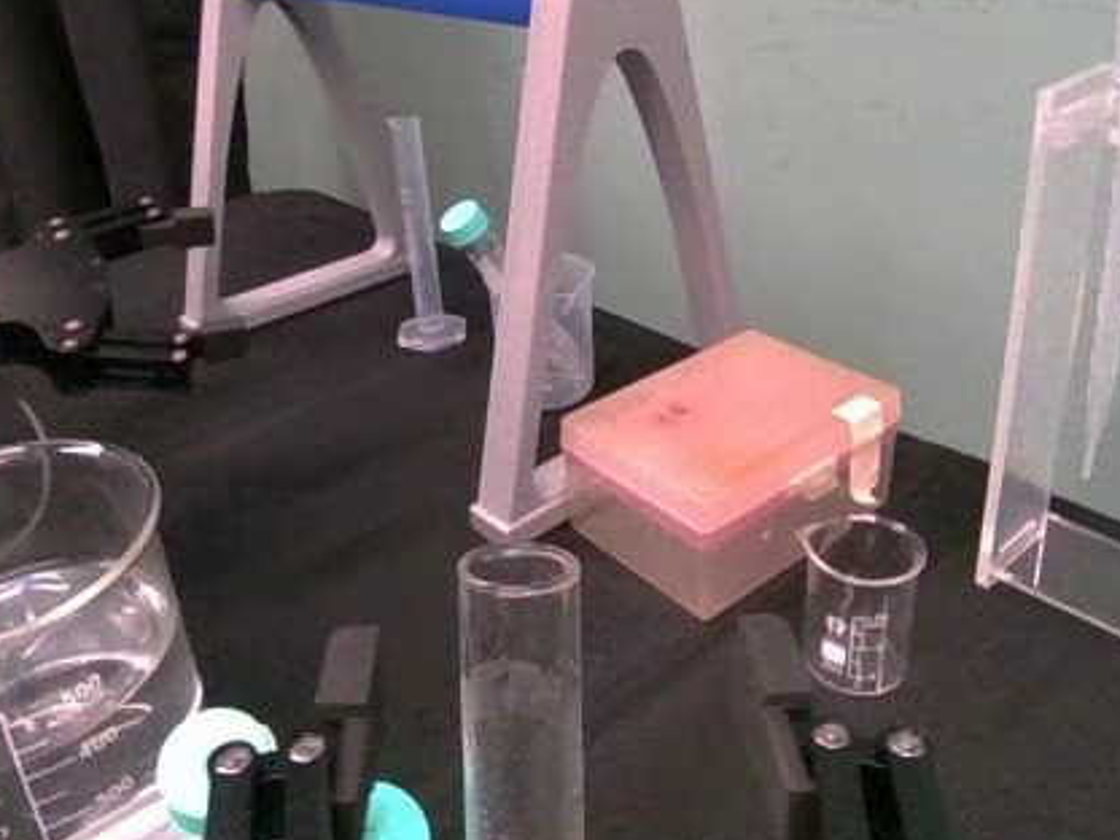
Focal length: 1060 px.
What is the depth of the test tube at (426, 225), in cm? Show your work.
Actual size: about 11.6 cm
Edges: (423, 151), (431, 350)
Size in pixels = sqrt((431 - 423)^2 + (350 - 151)^2) = 199 px
Depth = focal length * actual size / size in pixels = 1060 * 11.6 / 199 = 61.8 cm
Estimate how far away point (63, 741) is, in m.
0.26
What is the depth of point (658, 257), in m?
0.97
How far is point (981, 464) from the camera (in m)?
0.47
